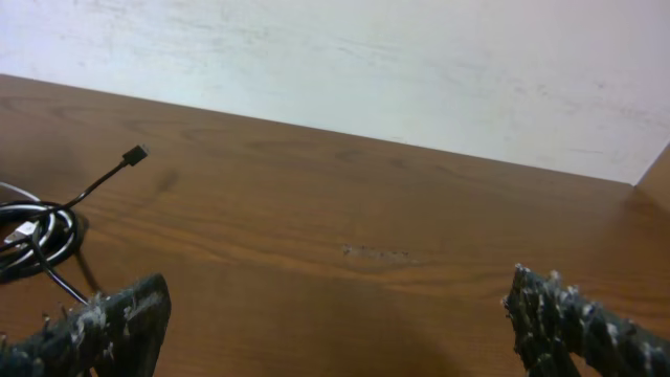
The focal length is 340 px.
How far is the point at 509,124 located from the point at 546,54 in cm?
11.3

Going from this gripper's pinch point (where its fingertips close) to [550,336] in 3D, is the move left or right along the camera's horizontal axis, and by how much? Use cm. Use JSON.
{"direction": "right", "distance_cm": 4.8}

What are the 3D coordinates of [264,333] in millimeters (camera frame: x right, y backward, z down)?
(-52, -259, 112)

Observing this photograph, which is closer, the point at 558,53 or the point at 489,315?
the point at 489,315

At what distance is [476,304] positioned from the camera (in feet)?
1.03

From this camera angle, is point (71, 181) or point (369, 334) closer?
point (369, 334)

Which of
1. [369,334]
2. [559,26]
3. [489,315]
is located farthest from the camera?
[559,26]

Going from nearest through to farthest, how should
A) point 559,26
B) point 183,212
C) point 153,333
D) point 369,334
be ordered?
point 153,333 → point 369,334 → point 183,212 → point 559,26

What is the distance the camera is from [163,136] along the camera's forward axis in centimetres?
49.1

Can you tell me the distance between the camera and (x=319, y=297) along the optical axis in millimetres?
295

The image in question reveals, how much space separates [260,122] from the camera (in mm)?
583

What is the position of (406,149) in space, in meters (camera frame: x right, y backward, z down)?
(0.127, -0.579, -0.064)

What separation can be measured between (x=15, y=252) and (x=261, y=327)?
0.21 meters

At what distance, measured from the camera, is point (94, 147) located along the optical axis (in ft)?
1.44

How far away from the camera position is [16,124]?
1.508 feet

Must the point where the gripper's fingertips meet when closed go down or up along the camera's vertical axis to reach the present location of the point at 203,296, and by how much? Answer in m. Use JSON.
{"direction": "down", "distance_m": 0.056}

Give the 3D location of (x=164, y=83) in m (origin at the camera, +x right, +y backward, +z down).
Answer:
(-0.283, -0.573, -0.176)

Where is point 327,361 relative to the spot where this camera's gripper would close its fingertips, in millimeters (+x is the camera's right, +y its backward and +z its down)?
(-3, -153, 93)

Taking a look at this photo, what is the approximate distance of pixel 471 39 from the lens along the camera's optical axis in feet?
1.65

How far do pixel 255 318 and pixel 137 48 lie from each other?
50.2 cm

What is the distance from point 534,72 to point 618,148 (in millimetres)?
210

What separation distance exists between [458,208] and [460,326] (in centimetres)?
18.8

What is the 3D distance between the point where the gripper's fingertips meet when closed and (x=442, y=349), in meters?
0.22

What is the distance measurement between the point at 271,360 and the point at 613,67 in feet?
2.03

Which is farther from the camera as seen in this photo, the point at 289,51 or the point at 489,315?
the point at 289,51

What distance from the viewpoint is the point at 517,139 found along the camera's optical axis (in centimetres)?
57.2

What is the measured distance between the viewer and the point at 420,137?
1.914ft
